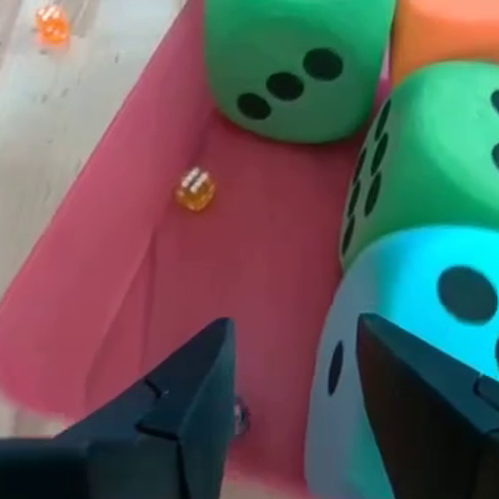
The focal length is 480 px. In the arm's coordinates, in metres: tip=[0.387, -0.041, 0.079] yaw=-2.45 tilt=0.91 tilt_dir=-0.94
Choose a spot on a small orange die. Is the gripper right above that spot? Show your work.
Small orange die: at (49, 24)
Going straight down, the gripper lands at: (269, 428)
Offset right in the image ≈ -0.124 m
Offset up in the image ≈ 0.211 m
Image right, in the arm's axes = (cos(yaw), sin(yaw)) = (cos(-2.45), sin(-2.45)) = (-0.770, -0.638)
Image up, in the arm's axes = (-sin(yaw), cos(yaw)) = (0.638, -0.770)
Move = offset right × image right + offset up × image up = -0.124 × (-0.770, -0.638) + 0.211 × (0.638, -0.770) = (0.230, -0.083) m
New position = tip + move = (0.387, -0.041) + (0.230, -0.083) = (0.617, -0.124) m
Distance to move = √(0.230² + (-0.083)²) = 0.245 m
Lined up (within 0.02 m)? 0.245 ≥ 0.02, so no
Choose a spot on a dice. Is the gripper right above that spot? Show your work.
Dice: at (297, 50)
Going straight down, the gripper lands at: (269, 428)
Offset right in the image ≈ 0.006 m
Offset up in the image ≈ 0.134 m
Image right, in the arm's axes = (cos(yaw), sin(yaw)) = (cos(-2.45), sin(-2.45)) = (-0.770, -0.638)
Image up, in the arm's axes = (-sin(yaw), cos(yaw)) = (0.638, -0.770)
Move = offset right × image right + offset up × image up = 0.006 × (-0.770, -0.638) + 0.134 × (0.638, -0.770) = (0.081, -0.107) m
New position = tip + move = (0.387, -0.041) + (0.081, -0.107) = (0.468, -0.148) m
Distance to move = √(0.081² + (-0.107)²) = 0.134 m
Lined up (within 0.02 m)? 0.134 ≥ 0.02, so no
